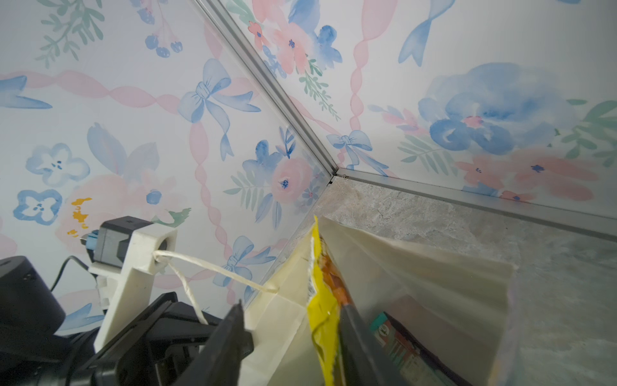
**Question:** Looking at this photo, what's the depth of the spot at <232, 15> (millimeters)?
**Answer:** Somewhere near 454 mm.

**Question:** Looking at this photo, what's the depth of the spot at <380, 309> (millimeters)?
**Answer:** Somewhere near 218 mm.

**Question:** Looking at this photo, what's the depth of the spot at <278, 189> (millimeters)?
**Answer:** Somewhere near 633 mm.

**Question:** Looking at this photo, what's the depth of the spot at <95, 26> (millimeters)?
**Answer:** Somewhere near 378 mm.

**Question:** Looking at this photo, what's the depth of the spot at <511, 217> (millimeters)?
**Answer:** Somewhere near 324 mm.

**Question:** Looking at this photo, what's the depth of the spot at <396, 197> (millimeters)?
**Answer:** Somewhere near 469 mm.

